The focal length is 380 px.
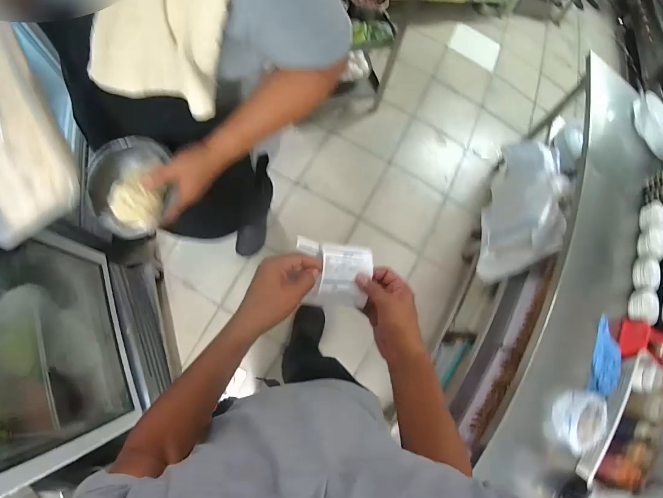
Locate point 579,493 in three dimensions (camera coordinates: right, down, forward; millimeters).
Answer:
(578, 506, 548)

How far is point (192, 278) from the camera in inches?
56.34

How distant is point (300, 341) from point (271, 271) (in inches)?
33.05

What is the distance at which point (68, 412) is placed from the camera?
30.39 inches

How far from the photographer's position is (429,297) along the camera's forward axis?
1.558 m

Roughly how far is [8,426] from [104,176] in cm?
65.9

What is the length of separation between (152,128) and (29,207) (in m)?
0.213

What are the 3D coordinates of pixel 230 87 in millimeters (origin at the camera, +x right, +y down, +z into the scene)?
(-146, -248, 519)

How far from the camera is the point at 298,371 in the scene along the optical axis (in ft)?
3.732

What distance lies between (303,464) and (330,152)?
4.810 feet

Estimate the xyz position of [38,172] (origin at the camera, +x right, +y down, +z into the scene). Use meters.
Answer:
(-0.347, -0.098, 0.341)

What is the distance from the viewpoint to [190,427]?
1.343 ft

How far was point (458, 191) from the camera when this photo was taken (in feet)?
5.390

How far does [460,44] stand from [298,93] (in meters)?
1.789

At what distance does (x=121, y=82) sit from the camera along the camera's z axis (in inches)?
15.15

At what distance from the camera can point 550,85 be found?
1872mm

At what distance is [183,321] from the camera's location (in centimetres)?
141.0
